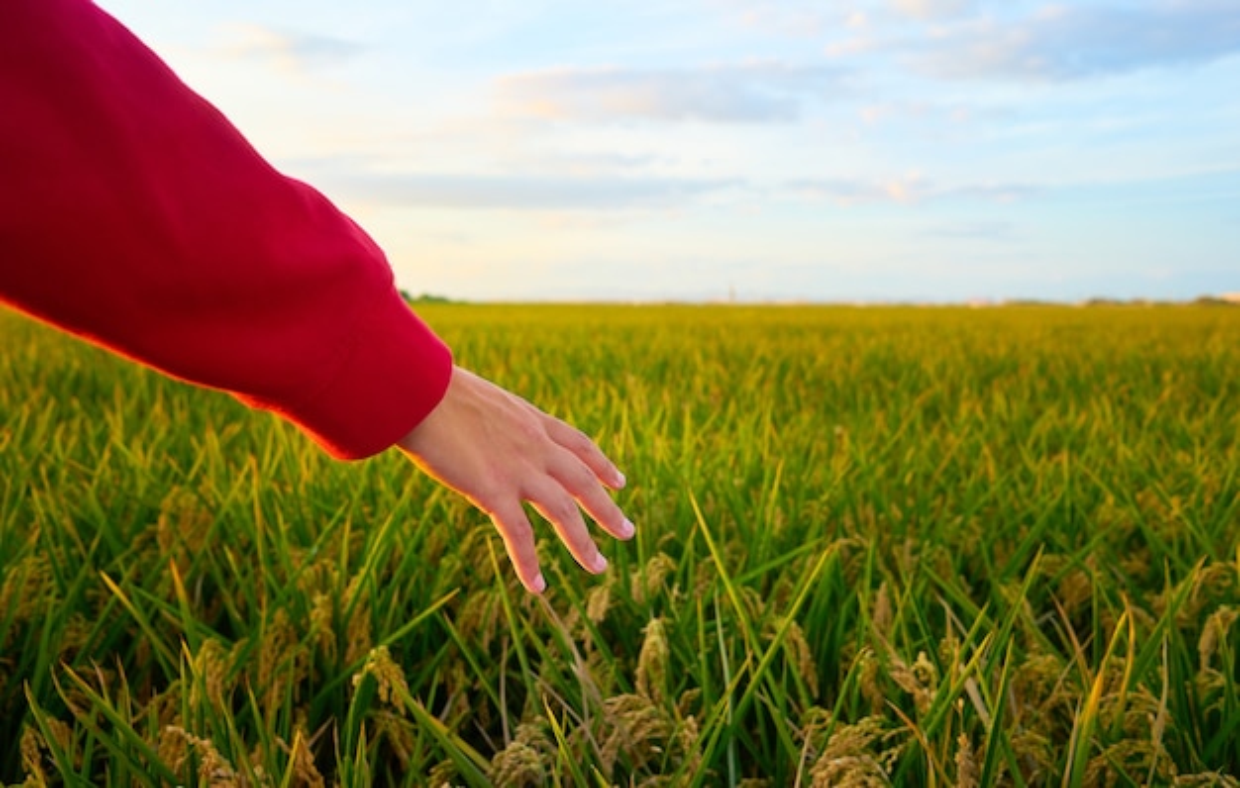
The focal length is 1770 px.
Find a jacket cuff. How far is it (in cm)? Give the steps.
Position in the image: (375, 385)
Opposite edges: (313, 438), (432, 333)
Span in pixels = sqrt((432 - 313)^2 + (438 - 333)^2) = 159 px
Actual span: about 10.5 cm
Depth = focal length * actual span / span in pixels = 1770 * 10.5 / 159 = 116.9 cm
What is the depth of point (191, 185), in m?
1.084
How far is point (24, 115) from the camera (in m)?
1.044
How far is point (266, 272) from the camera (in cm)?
110.9
